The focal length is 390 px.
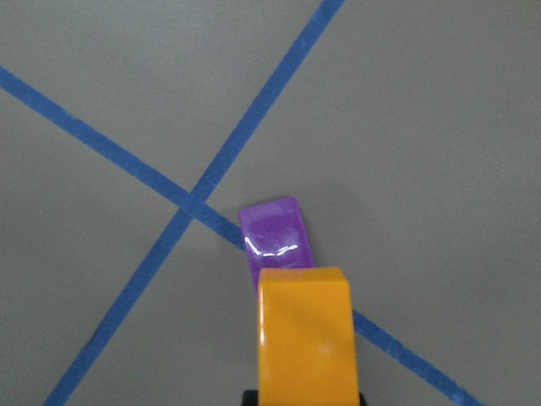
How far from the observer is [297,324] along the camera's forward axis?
133mm

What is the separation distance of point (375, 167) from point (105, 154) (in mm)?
151

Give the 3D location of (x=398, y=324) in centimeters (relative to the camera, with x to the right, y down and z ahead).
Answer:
(7.1, 6.8, 21.8)

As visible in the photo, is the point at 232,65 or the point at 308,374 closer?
the point at 308,374

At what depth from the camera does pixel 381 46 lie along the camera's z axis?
8.51 inches

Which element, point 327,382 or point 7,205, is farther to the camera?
point 7,205

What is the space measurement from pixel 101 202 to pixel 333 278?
0.472ft

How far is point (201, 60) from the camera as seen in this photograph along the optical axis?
0.712 feet

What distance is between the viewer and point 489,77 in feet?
0.71

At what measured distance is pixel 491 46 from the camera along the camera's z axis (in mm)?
216

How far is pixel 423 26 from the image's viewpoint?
21.6 cm

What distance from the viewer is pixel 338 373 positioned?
0.13 meters

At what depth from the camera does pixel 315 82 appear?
8.53 inches

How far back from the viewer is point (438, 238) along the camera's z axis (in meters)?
0.22

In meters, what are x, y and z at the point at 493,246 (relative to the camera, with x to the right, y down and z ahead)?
(0.123, 0.025, 0.217)

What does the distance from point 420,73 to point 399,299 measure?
0.414 feet

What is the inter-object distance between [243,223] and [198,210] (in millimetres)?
34

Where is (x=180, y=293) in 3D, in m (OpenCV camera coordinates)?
(-0.051, 0.051, 0.219)

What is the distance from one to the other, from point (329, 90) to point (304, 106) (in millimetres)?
16

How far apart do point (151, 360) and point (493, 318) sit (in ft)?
0.63
